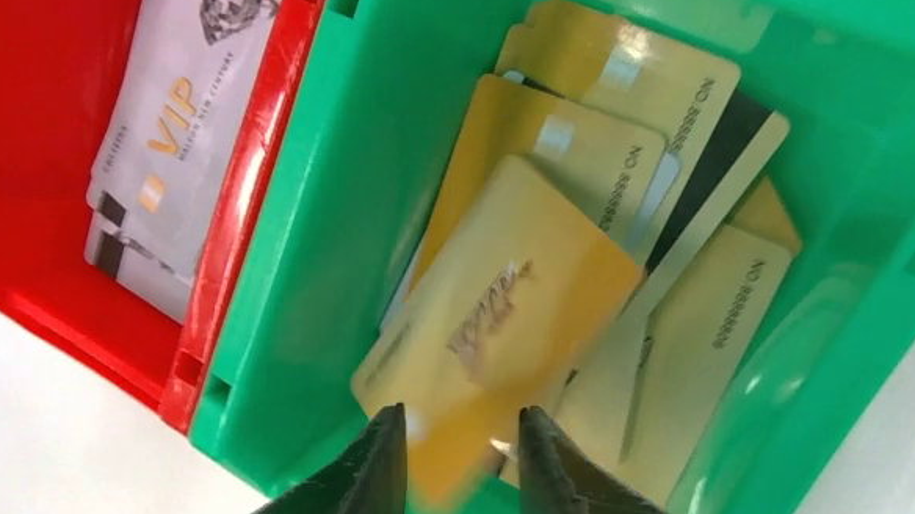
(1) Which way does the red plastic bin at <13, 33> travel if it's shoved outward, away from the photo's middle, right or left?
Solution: left
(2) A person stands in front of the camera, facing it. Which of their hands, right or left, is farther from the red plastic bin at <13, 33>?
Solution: left
